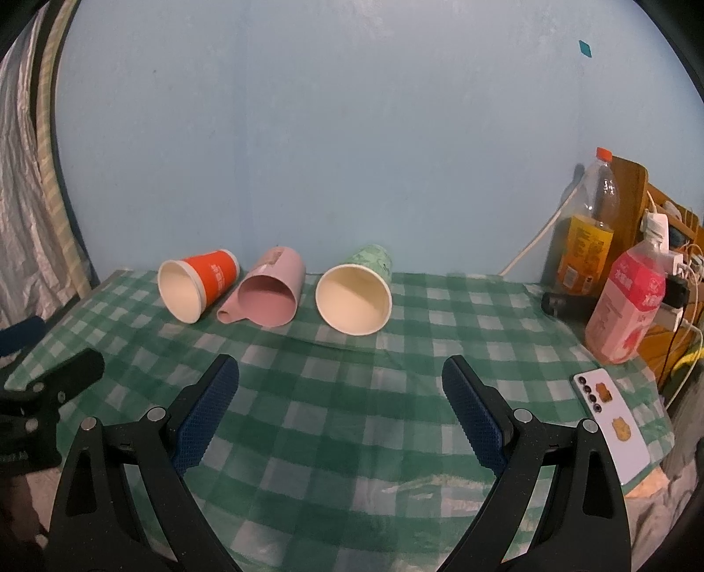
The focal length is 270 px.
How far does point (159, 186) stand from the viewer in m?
0.382

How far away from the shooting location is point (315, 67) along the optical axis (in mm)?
282

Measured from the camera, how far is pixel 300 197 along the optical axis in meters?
0.385

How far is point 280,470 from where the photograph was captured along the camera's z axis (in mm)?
173

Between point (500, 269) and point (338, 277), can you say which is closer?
point (338, 277)

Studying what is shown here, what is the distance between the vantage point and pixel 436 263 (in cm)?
41.9

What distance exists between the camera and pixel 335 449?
0.630 ft

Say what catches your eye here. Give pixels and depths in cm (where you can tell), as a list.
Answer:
- pink carton (625,308)
- wooden shelf (629,192)
- tall bottle (590,233)
- orange paper cup (200,288): 30.6 cm
- green patterned paper cup (359,293): 35.8 cm
- white phone (612,423)

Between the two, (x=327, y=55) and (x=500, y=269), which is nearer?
(x=327, y=55)

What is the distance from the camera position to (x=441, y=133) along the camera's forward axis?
317 millimetres

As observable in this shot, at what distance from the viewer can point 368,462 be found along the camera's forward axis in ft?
0.594

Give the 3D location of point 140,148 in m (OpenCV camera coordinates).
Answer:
(-0.367, -0.250, 0.344)

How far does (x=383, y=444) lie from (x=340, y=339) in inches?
5.43

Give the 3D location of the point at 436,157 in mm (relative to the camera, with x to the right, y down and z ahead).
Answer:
(133, -181, 336)

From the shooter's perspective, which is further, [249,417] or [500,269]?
[500,269]

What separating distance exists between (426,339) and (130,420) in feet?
1.122

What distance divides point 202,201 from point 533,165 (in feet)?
1.758

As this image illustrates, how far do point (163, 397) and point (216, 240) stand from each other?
28.7cm
